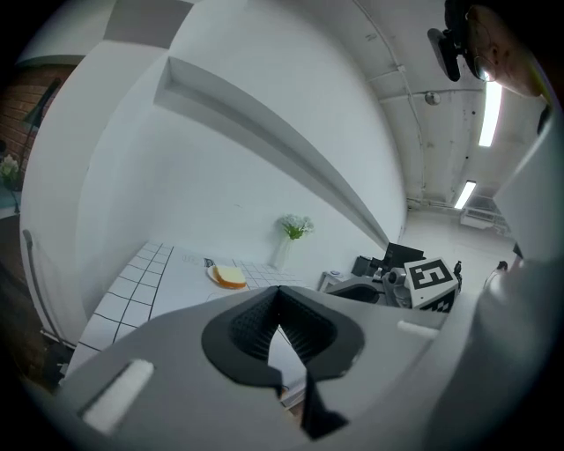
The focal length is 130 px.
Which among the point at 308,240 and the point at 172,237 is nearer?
the point at 172,237

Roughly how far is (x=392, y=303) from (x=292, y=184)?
0.716 m

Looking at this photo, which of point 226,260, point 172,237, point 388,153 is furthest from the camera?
point 388,153

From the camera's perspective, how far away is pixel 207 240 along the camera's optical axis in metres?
0.571

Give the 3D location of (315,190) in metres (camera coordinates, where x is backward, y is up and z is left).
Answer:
(-0.874, 0.222, -0.223)

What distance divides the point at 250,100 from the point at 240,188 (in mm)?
386

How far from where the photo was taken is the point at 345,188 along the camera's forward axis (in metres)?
0.925

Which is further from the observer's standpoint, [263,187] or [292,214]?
[292,214]

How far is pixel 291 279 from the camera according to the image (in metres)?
0.706

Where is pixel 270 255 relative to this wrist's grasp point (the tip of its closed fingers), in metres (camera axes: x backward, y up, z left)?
(-0.682, -0.140, 0.082)

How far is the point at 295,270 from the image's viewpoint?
0.950 meters

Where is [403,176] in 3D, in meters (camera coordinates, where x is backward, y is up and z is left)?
(-2.236, 1.029, -2.659)

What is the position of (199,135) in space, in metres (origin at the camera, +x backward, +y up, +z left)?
(-0.443, 0.369, 0.345)

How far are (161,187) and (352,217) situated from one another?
57.39 inches

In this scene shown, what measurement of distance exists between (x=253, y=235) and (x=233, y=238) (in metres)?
0.105

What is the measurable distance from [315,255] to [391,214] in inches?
73.00

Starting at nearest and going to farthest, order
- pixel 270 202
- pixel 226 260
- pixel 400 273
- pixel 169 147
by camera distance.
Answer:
pixel 400 273
pixel 169 147
pixel 226 260
pixel 270 202

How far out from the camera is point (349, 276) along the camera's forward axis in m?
1.448

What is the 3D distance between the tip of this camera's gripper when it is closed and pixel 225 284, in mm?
388

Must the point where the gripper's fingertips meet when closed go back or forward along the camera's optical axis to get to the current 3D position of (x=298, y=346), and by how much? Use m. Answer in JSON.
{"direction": "back", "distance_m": 0.034}

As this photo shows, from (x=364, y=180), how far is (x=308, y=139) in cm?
72.0

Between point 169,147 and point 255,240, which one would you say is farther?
point 255,240

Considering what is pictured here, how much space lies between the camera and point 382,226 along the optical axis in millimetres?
1627

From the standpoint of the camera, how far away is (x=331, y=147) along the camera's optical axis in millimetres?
689

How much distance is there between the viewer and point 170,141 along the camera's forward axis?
387 millimetres

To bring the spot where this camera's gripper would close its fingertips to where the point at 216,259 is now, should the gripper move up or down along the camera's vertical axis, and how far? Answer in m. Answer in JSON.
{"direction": "down", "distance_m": 0.118}

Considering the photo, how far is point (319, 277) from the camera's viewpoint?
1164 mm
